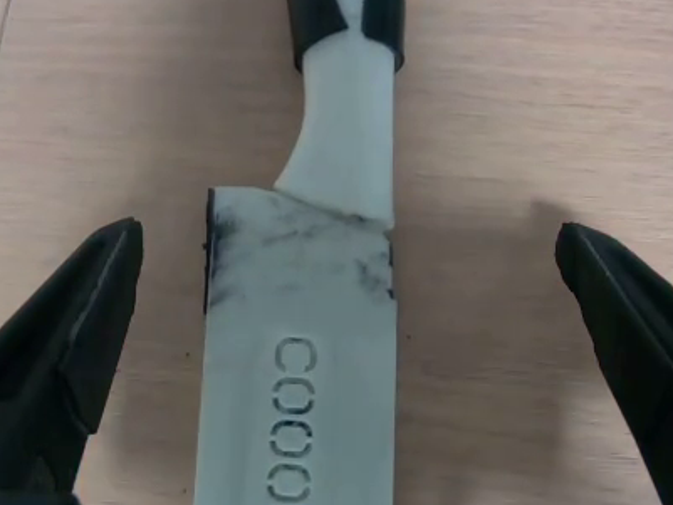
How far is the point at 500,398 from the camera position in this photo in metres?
0.136

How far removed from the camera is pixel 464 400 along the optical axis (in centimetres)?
13.6

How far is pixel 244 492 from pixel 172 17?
13.7cm

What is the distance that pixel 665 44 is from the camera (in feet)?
0.538

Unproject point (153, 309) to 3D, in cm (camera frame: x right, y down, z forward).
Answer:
(-4.8, 1.5, 14.1)

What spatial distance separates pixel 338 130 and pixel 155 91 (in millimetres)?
61

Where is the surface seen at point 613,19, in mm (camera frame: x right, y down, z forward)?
(83, -70, 166)

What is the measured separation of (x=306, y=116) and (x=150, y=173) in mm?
48

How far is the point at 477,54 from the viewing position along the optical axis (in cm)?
16.2

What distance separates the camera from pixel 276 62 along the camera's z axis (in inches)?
6.34

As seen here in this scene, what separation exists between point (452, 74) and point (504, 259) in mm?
56

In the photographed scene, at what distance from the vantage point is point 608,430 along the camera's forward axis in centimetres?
13.4

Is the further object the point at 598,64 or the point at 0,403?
the point at 598,64

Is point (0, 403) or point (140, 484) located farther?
point (140, 484)

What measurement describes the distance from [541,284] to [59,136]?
0.140 m

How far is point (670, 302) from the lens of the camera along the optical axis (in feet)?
0.318

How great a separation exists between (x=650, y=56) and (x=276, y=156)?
113mm

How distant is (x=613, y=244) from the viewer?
114 millimetres

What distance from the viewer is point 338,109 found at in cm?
13.8

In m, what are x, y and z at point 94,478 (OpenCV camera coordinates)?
(-0.058, 0.055, 0.129)

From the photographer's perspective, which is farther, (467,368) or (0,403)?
(467,368)
